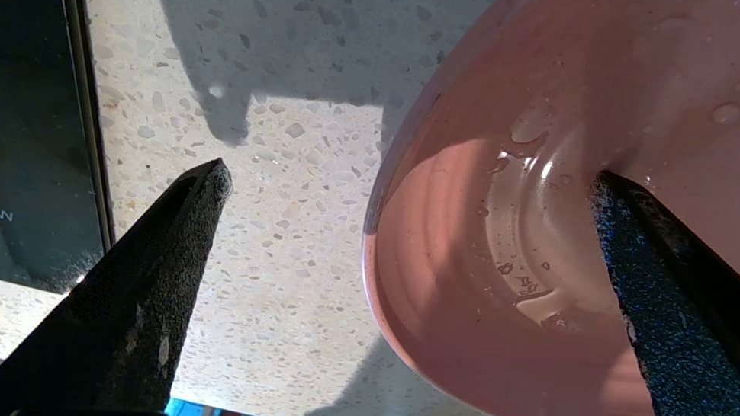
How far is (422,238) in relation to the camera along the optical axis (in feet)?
0.44

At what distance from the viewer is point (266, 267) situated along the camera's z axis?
0.17m

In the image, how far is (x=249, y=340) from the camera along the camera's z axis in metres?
0.21

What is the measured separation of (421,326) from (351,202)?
42 millimetres

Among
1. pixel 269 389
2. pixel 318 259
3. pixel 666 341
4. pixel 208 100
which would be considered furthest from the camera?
pixel 269 389

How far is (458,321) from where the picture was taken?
0.15 meters

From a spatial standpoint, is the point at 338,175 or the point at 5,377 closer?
the point at 5,377

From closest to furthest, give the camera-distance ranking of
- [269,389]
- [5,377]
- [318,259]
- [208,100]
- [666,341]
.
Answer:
[5,377], [666,341], [208,100], [318,259], [269,389]

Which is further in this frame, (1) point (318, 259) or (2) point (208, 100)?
(1) point (318, 259)

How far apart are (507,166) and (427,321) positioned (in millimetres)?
53

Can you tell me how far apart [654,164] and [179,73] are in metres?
0.12

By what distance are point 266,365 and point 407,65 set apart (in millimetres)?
166

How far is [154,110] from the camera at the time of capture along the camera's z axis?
12.8cm

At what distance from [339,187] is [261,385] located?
149mm

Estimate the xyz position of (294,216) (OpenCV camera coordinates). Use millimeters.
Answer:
(-23, 3, 152)

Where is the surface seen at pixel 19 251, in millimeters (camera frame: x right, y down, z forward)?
(-125, 16, 173)

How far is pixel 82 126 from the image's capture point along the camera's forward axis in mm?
129

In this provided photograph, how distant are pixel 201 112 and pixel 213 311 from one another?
0.10 meters

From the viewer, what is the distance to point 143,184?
0.485ft

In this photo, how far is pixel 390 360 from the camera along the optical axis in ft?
0.70

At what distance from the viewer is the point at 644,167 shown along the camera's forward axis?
0.403 feet

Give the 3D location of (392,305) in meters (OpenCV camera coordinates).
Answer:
(0.006, 0.027, 0.138)

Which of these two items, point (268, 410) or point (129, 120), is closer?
point (129, 120)
